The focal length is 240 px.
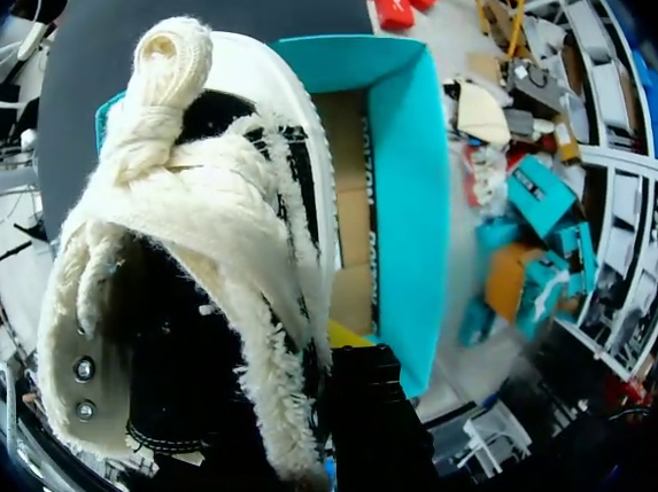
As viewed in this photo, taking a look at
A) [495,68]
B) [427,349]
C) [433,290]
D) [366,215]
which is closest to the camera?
[433,290]

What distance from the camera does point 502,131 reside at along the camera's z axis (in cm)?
86.4

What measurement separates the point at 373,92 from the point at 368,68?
52 mm

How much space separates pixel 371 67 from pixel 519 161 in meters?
1.33

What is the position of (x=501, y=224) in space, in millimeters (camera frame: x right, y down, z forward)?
(942, -108, 1082)

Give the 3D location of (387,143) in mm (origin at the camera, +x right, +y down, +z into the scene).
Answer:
(65, -112, 246)

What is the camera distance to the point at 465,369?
1.72 meters

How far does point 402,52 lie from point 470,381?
104.17 inches

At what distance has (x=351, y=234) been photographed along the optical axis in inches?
13.37

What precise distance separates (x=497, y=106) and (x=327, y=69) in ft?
3.88

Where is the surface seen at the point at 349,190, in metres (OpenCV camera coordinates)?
(0.028, -0.073, 0.319)

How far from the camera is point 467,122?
0.91 meters

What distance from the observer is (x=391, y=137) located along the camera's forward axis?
23.6 centimetres

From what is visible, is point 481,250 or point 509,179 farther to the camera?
point 481,250

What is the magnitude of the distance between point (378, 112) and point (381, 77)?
0.04 m

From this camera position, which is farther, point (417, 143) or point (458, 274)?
point (458, 274)

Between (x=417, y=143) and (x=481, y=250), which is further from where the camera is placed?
(x=481, y=250)

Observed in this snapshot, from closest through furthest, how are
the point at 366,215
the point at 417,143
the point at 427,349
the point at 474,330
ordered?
1. the point at 417,143
2. the point at 427,349
3. the point at 366,215
4. the point at 474,330

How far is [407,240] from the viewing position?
10.05 inches

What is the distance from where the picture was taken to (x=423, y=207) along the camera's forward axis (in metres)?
0.22

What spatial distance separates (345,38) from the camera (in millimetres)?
130

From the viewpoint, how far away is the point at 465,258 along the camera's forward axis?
49.01 inches

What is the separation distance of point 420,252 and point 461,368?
2084 mm
